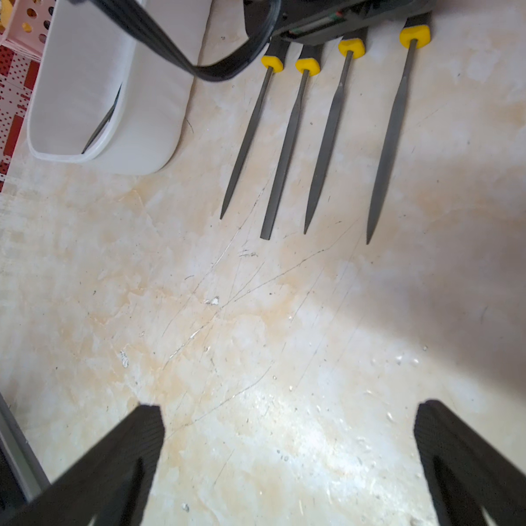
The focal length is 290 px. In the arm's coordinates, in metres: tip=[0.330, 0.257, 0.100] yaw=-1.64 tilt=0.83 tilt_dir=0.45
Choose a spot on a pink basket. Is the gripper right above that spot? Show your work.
Pink basket: pixel (26, 31)
Spot straight below the gripper: (358, 386)
Gap right in the image ≈ -0.314 m
Gap up in the image ≈ 0.316 m
Image right, in the arm's axes = (cos(yaw), sin(yaw)) = (cos(-1.64), sin(-1.64)) = (-0.069, -0.998)
Image up, in the arm's axes = (-sin(yaw), cos(yaw)) = (0.998, -0.069)
Move = gap right × image right + gap up × image up = -0.314 × (-0.069, -0.998) + 0.316 × (0.998, -0.069) = (0.337, 0.292) m
Target = tip + move = (0.330, 0.257) + (0.337, 0.292) = (0.667, 0.549) m
Distance to move = √(0.337² + 0.292²) = 0.446 m
Lined up (within 0.02 m)? 0.446 ≥ 0.02, so no
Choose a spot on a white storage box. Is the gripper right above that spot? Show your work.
White storage box: pixel (96, 61)
Spot straight below the gripper: (358, 386)
Gap right in the image ≈ -0.259 m
Gap up in the image ≈ 0.295 m
Image right, in the arm's axes = (cos(yaw), sin(yaw)) = (cos(-1.64), sin(-1.64)) = (-0.069, -0.998)
Image up, in the arm's axes = (-sin(yaw), cos(yaw)) = (0.998, -0.069)
Move = gap right × image right + gap up × image up = -0.259 × (-0.069, -0.998) + 0.295 × (0.998, -0.069) = (0.312, 0.238) m
Target = tip + move = (0.330, 0.257) + (0.312, 0.238) = (0.642, 0.495) m
Distance to move = √(0.312² + 0.238²) = 0.392 m
Lined up (within 0.02 m)? 0.392 ≥ 0.02, so no
